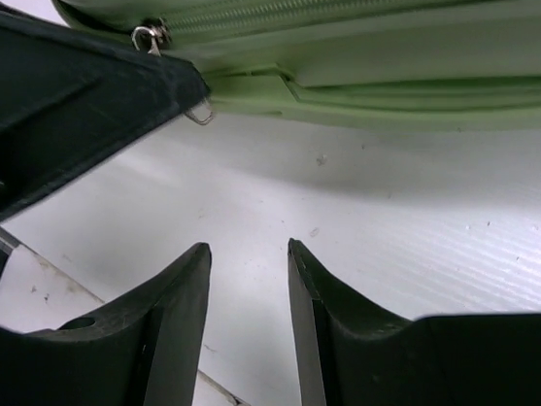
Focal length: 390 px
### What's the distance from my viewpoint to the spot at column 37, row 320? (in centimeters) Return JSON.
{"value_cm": 32.2}

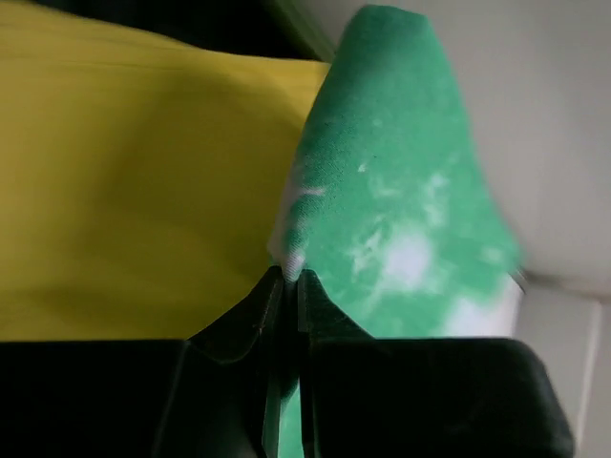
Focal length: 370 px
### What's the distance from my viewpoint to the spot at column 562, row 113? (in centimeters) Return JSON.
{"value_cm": 47.5}

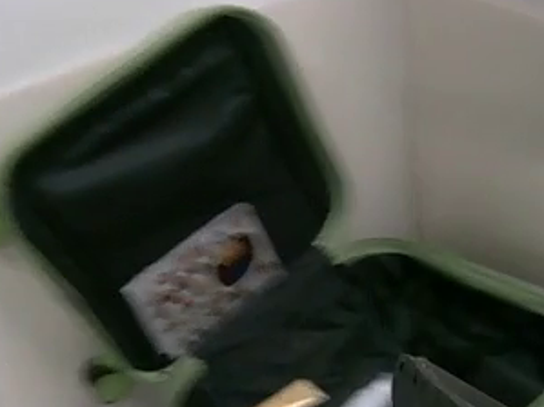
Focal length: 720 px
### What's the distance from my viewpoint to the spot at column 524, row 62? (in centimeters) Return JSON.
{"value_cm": 95.3}

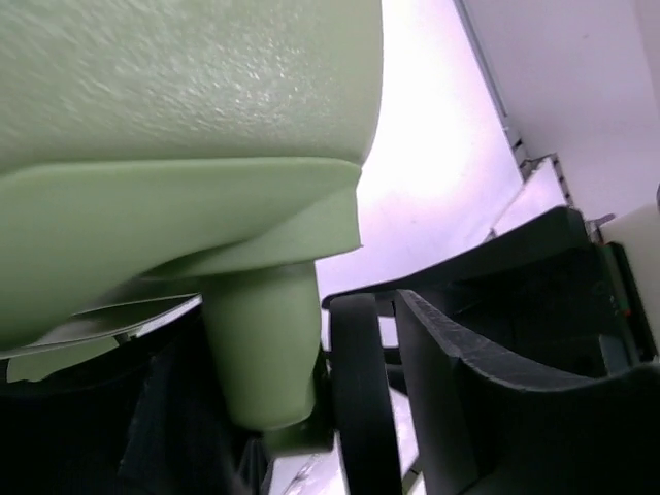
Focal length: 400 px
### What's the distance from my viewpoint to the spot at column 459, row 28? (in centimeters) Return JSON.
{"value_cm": 47.7}

